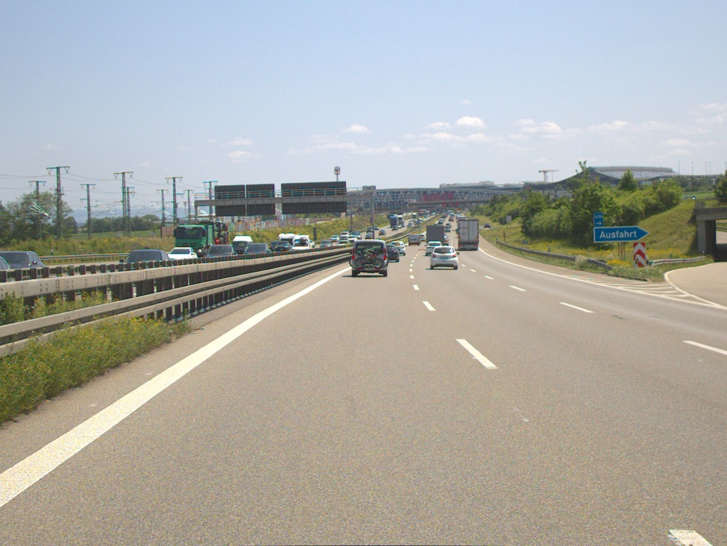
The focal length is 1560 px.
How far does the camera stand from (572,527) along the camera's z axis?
8588 millimetres

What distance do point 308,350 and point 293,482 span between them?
1289 cm

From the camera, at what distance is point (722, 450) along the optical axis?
12.0m

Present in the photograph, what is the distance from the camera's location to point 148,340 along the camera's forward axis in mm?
21285

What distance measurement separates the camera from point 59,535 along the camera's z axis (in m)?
8.22

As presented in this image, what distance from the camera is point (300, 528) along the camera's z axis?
28.0ft

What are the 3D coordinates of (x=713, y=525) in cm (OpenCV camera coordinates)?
(194, 139, 866)

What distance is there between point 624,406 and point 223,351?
8665 mm

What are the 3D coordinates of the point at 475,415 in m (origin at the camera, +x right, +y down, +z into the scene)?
(1.03, 1.30, 14.30)

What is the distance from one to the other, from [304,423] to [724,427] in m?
3.70

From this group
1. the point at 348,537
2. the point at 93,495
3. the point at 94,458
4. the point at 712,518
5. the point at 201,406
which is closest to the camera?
the point at 348,537

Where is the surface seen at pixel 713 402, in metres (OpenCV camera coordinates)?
(3.55, 1.31, 15.81)

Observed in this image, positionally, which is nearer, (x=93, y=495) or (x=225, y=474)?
(x=93, y=495)

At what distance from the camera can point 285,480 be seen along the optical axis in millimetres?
10259

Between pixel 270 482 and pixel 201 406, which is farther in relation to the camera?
pixel 201 406

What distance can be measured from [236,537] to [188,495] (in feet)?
4.73

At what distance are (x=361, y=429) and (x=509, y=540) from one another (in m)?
5.07

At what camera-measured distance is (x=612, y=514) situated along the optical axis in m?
9.12

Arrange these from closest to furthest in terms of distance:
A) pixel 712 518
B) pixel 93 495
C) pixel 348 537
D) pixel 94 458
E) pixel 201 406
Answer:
pixel 348 537 < pixel 712 518 < pixel 93 495 < pixel 94 458 < pixel 201 406

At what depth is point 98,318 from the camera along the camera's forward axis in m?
20.6

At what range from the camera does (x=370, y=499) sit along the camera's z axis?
9.52 metres

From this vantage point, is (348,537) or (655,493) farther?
(655,493)

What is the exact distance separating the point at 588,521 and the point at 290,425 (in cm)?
504
